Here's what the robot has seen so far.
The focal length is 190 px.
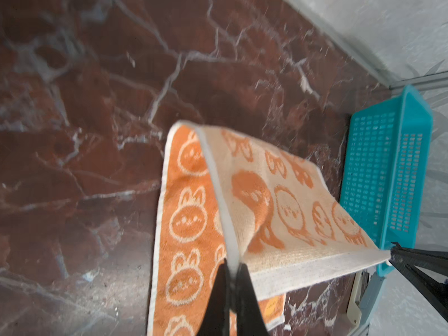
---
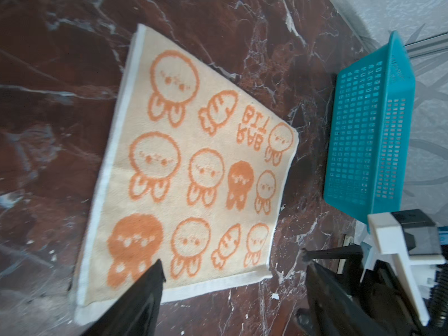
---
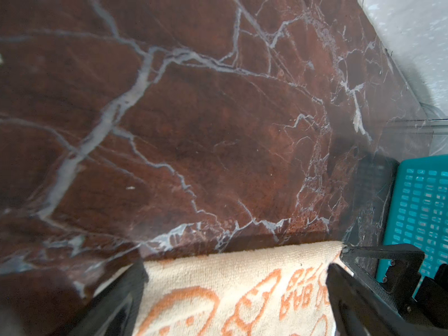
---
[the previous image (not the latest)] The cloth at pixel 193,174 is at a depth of 8.9 inches.
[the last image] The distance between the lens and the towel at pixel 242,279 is 5.1 inches.
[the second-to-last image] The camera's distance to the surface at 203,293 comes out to 9.9 inches.
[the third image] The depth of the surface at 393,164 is 12.1 inches.
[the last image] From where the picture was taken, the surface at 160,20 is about 3.6 inches away.
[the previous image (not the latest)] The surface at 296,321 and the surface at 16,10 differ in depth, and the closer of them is the surface at 16,10.
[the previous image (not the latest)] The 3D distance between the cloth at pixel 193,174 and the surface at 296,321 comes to 7.2 inches.
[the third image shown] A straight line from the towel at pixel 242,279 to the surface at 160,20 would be 5.9 inches long.
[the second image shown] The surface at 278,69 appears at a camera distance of 11.8 inches.
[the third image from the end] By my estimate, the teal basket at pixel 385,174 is 13.7 inches from the camera.
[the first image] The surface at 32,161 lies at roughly 6.4 inches from the camera.
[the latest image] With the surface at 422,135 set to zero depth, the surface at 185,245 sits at -10.8 inches.
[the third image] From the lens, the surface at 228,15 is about 4.4 inches away.
